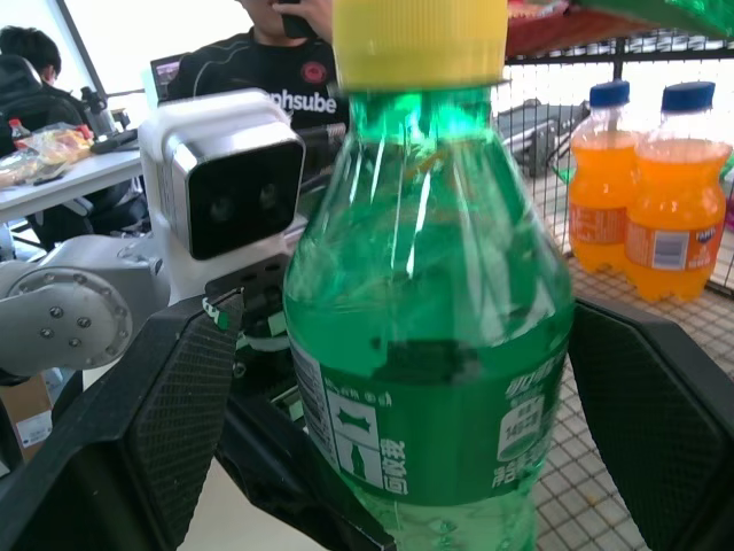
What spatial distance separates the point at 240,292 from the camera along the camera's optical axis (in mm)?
90

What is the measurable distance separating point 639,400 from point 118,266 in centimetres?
20.6

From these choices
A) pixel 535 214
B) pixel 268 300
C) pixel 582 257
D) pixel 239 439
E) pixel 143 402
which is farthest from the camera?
pixel 582 257

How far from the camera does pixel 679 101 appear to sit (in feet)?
0.989

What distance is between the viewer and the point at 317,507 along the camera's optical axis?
97mm

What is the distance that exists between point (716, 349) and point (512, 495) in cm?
29.8

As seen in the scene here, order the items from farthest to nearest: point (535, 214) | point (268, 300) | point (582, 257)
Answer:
point (582, 257) → point (268, 300) → point (535, 214)

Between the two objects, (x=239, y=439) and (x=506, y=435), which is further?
(x=239, y=439)

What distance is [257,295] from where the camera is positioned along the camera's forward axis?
0.468 feet

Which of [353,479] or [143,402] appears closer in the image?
[143,402]

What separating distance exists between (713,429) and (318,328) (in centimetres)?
6.0

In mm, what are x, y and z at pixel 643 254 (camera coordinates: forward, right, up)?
(355, 222, 15)

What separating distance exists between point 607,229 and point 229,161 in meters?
0.362

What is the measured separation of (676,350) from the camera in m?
0.066

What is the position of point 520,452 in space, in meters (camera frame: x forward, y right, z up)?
(0.086, 0.030, -0.034)

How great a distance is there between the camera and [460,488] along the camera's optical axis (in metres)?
0.086

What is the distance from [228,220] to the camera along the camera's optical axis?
0.137 m

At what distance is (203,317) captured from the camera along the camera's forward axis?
0.077 meters

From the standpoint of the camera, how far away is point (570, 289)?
83 millimetres

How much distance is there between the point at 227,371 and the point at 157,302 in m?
0.147

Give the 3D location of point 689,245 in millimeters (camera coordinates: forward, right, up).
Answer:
(333, 243, 21)

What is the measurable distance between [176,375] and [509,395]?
5.4 centimetres

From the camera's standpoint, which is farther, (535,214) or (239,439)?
(239,439)
